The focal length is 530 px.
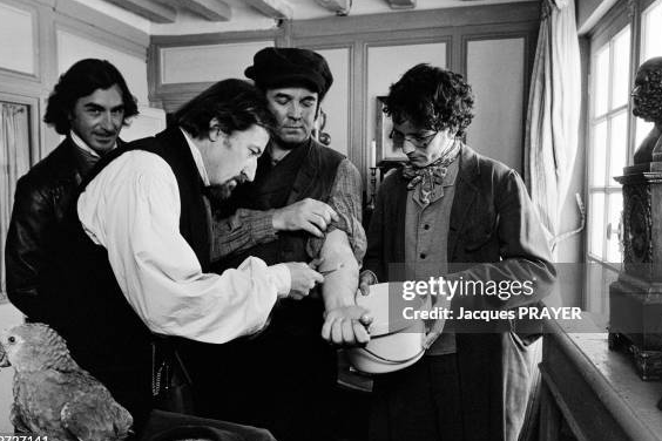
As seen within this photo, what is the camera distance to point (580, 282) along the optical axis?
3266mm

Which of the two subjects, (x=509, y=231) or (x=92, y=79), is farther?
(x=92, y=79)

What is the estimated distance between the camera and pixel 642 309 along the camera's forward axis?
3.58 ft

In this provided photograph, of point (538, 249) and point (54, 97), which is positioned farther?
point (54, 97)

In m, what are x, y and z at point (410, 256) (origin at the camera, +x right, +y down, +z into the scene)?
(0.25, 0.11, 1.69)

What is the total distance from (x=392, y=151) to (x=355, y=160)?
34 centimetres

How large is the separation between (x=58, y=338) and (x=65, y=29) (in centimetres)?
354

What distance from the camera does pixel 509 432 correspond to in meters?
1.61

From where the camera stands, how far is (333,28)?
4650mm

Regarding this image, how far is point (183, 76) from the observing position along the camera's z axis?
199 inches

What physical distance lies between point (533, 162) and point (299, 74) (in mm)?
2543

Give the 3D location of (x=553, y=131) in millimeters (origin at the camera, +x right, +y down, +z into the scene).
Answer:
(1455, -580, 3502)

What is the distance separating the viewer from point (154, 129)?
464 cm

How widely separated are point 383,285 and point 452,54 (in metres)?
3.44

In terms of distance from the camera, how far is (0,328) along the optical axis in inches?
136

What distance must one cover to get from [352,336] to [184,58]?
14.5 ft

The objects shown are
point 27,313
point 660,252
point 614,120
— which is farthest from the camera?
point 614,120

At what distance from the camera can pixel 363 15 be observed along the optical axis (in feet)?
15.0

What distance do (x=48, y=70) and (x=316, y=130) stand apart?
2127 mm

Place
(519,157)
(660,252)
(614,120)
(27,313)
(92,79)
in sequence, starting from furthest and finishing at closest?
(519,157) > (614,120) > (92,79) > (27,313) > (660,252)

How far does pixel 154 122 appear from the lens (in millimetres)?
4609

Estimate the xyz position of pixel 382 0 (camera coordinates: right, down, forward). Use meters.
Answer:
(0.43, -1.87, 4.52)

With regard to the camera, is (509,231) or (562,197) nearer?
(509,231)
